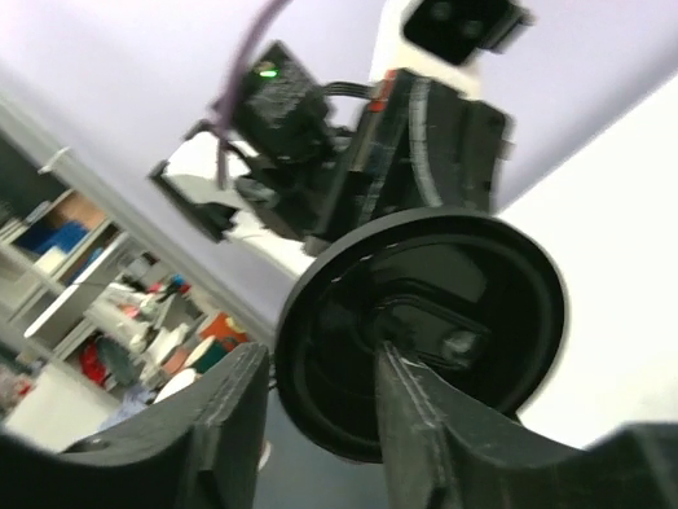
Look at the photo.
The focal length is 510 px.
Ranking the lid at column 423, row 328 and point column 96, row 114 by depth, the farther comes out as point column 96, row 114.
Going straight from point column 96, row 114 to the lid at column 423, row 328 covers 0.782 m.
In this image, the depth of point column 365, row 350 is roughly 0.152 m.
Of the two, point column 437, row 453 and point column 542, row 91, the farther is point column 542, row 91.
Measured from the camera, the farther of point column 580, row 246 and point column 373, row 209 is point column 580, row 246.
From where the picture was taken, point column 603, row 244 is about 0.610 m away.
